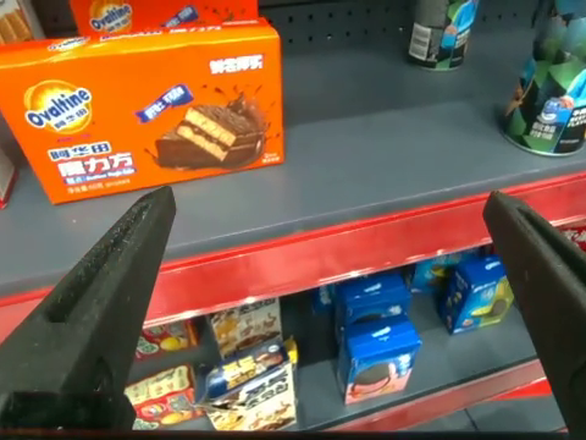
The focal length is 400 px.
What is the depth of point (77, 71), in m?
0.23
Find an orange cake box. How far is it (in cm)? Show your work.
Pixel: (142, 110)
Edges: (10, 125), (281, 98)
Apparent span = √((281 − 10)² + (125 − 98)²) = 272 px
True span ≈ 16.9 cm
Distance = focal length × true span / apparent span = 400 × 16.9 / 272 = 24.9 cm
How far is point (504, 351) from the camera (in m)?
0.66
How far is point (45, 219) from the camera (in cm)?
27.4
